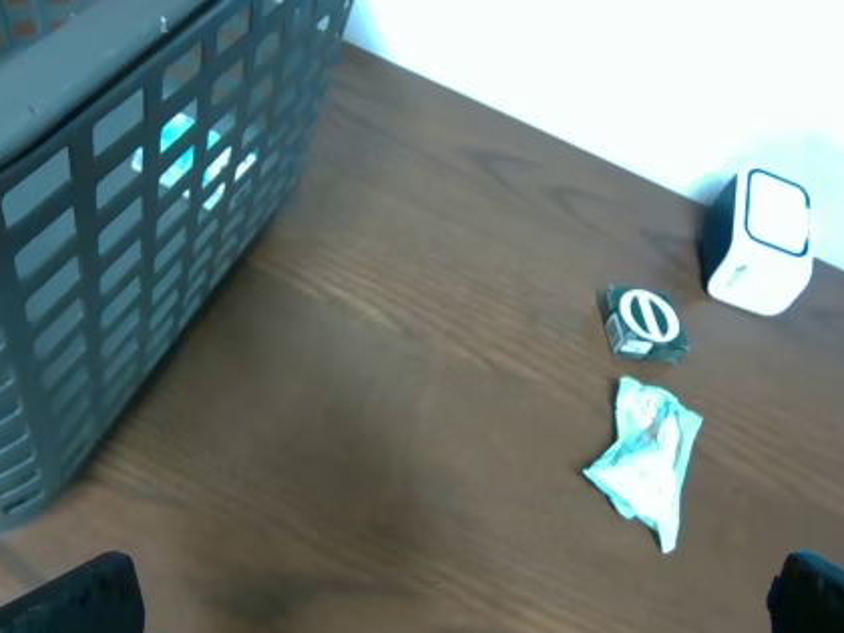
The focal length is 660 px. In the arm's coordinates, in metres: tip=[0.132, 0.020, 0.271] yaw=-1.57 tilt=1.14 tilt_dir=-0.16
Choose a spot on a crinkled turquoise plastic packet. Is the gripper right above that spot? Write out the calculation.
Crinkled turquoise plastic packet: pixel (636, 473)
Spot straight below the gripper: below the picture
Error right in the picture ≈ 0.218 m
Error up in the picture ≈ 0.180 m
Picture right, in the arm's axes = (cos(yaw), sin(yaw)) = (cos(-1.57), sin(-1.57)) = (0.001, -1.000)
Picture up, in the arm's axes = (-sin(yaw), cos(yaw)) = (1.000, 0.001)
Move = error right * picture right + error up * picture up = 0.218 * (0.001, -1.000) + 0.180 * (1.000, 0.001) = (0.180, -0.218) m
New position = tip + move = (0.132, 0.020) + (0.180, -0.218) = (0.312, -0.198) m
Length of the move = sqrt(0.180^2 + (-0.218)^2) = 0.283 m
Lined up (within 0.02 m)? 0.283 >= 0.02, so no
